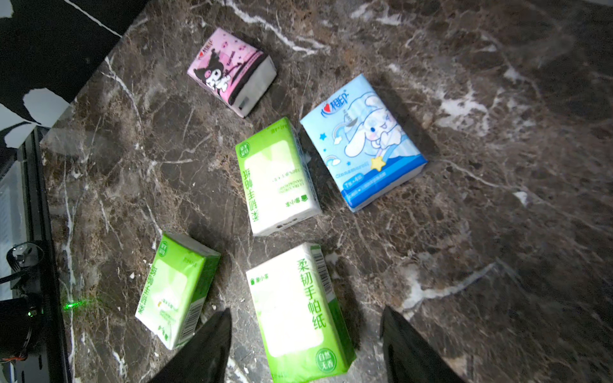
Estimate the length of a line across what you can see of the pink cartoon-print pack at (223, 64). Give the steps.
Real size ≈ 5.1 cm
Edge pixels: (208, 88), (241, 40)
Size in pixels = sqrt((241 - 208)^2 + (88 - 40)^2) = 58 px
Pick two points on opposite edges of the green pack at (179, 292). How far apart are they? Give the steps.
Real size ≈ 5.4 cm
Edge pixels: (146, 281), (204, 301)
Size in pixels = sqrt((204 - 146)^2 + (301 - 281)^2) = 61 px
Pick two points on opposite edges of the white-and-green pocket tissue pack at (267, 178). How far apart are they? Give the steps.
Real size ≈ 5.2 cm
Edge pixels: (243, 186), (306, 166)
Size in pixels = sqrt((306 - 243)^2 + (186 - 166)^2) = 66 px
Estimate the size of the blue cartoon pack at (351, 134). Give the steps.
Real size ≈ 7.3 cm
Edge pixels: (326, 100), (391, 188)
Size in pixels = sqrt((391 - 326)^2 + (188 - 100)^2) = 109 px
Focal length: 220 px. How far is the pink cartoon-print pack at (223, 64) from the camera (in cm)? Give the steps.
Distance from the camera = focal length * real size / size in pixels = 220 * 5.1 / 58 = 19.3 cm
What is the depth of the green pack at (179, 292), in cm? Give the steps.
Distance from the camera = focal length * real size / size in pixels = 220 * 5.4 / 61 = 19.5 cm
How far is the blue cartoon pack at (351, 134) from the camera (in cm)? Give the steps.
Distance from the camera = focal length * real size / size in pixels = 220 * 7.3 / 109 = 14.7 cm
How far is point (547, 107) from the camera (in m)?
0.130
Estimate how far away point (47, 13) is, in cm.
30.0
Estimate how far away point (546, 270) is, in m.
0.119
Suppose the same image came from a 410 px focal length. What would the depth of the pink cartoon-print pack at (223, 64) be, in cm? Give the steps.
Distance from the camera = focal length * real size / size in pixels = 410 * 5.1 / 58 = 36.1 cm
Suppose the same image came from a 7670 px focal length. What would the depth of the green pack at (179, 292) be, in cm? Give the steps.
Distance from the camera = focal length * real size / size in pixels = 7670 * 5.4 / 61 = 679.0 cm
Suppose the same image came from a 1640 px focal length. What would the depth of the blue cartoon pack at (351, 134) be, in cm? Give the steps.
Distance from the camera = focal length * real size / size in pixels = 1640 * 7.3 / 109 = 109.8 cm
